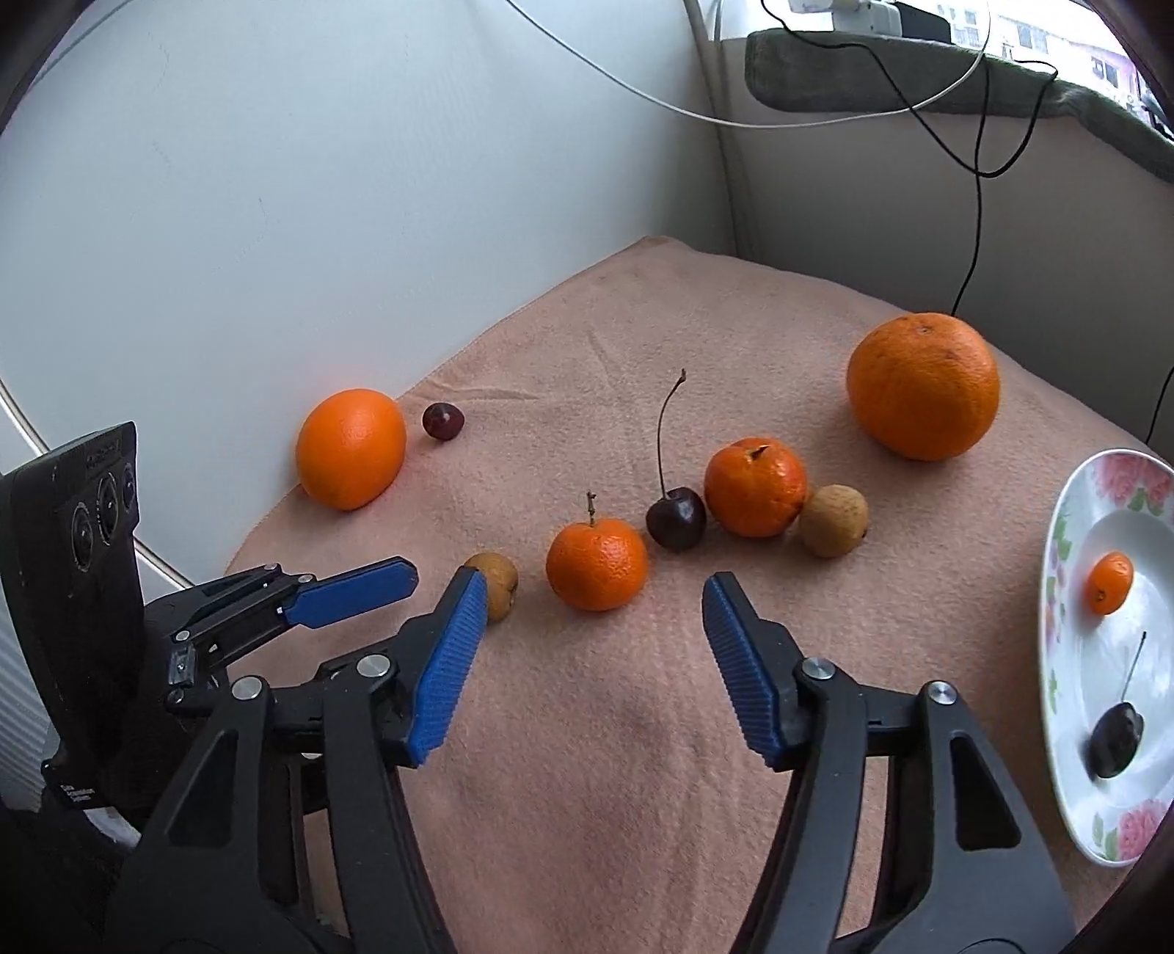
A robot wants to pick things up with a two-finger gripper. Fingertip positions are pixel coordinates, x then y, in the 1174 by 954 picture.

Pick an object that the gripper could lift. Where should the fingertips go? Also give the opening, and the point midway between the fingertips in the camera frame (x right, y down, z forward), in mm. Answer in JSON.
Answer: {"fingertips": [[533, 608], [670, 537]], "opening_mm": 59, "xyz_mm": [5, 42, 168]}

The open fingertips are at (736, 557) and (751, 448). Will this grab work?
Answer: Yes

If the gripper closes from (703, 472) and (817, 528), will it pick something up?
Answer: No

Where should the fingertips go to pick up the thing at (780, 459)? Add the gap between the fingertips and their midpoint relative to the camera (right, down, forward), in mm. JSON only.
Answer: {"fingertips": [[682, 473], [870, 559]], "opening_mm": 87, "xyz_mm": [71, 19, 164]}

